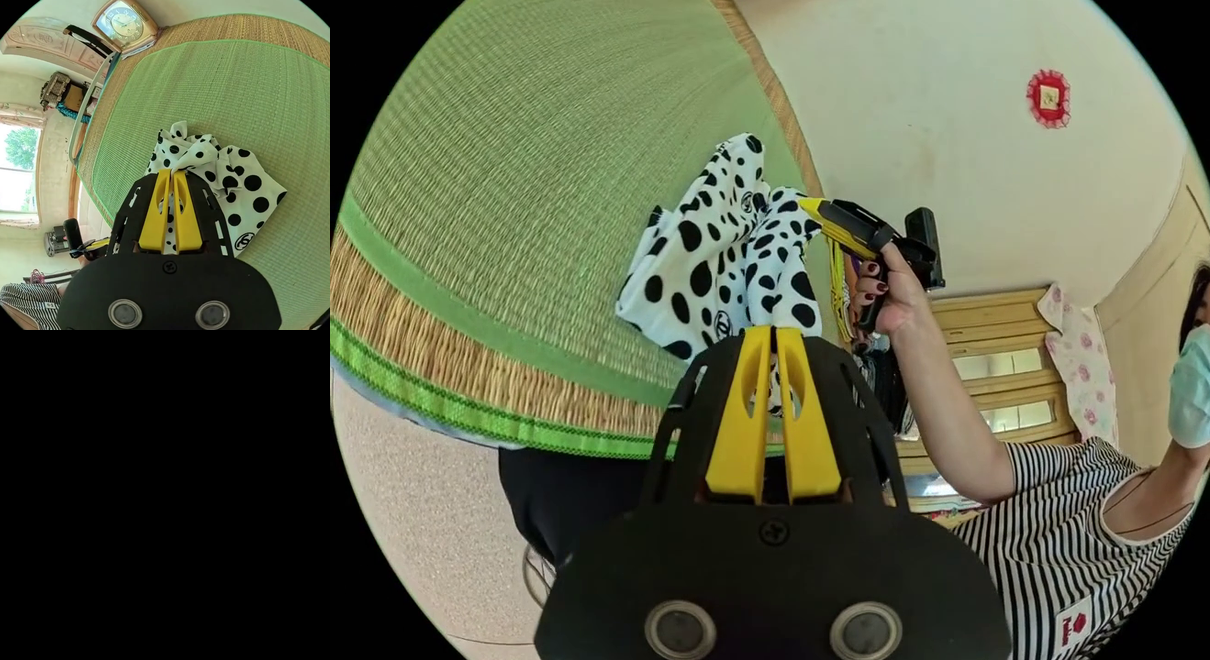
Who's farther from the camera here, the metal bed rail at pixel x=83, y=105 or the spot at pixel x=273, y=126?
=> metal bed rail at pixel x=83, y=105
Who's farther from the camera here, the spot at pixel x=202, y=120 or the short sleeve at pixel x=229, y=180?
=> spot at pixel x=202, y=120
Who's farther from the camera here, the mat at pixel x=263, y=92 or the spot at pixel x=142, y=117?
=> spot at pixel x=142, y=117
Who's farther from the camera here, the spot at pixel x=149, y=215 or the spot at pixel x=230, y=112?
=> spot at pixel x=230, y=112
Estimate the distance from the camera to the spot at pixel x=267, y=145. Report lengths in centimetres. Number only.
=> 16.2
Estimate how far the short sleeve at pixel x=229, y=180 lies from the mat at pixel x=263, y=92 in the physical scene. Report lengths in centimetres. Number only.
=> 19.2
